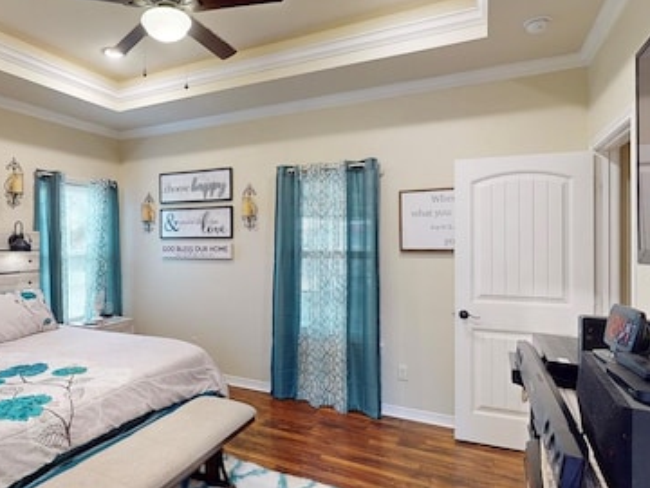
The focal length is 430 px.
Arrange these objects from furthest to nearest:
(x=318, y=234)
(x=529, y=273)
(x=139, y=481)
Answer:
(x=318, y=234) > (x=529, y=273) > (x=139, y=481)

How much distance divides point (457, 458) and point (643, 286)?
1501 mm

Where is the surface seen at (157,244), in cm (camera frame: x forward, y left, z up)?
(427, 176, -1)

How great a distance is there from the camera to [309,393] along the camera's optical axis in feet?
12.1

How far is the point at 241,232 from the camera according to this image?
3.99m

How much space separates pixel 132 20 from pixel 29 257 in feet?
7.03

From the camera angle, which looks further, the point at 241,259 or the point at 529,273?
the point at 241,259

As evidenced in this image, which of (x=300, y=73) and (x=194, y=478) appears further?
(x=300, y=73)

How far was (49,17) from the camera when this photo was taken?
257 centimetres

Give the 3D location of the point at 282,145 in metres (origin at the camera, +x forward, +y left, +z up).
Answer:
(3.84, 0.41, 0.87)

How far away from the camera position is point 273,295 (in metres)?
3.78

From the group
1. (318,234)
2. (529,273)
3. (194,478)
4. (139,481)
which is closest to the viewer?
(139,481)

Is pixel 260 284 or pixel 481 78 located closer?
pixel 481 78

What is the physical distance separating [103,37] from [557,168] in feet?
10.4

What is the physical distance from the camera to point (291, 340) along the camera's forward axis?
3735 millimetres

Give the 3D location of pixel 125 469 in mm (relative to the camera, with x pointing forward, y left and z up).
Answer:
(1663, 821, -917)

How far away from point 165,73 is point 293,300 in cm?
225

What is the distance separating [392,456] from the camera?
2.91m

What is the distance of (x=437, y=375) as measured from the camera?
137 inches

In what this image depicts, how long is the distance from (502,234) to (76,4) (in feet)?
10.2

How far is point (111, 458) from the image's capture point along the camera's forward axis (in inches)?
67.8

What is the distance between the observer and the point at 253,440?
9.76 feet

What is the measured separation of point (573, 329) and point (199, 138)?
10.9 ft
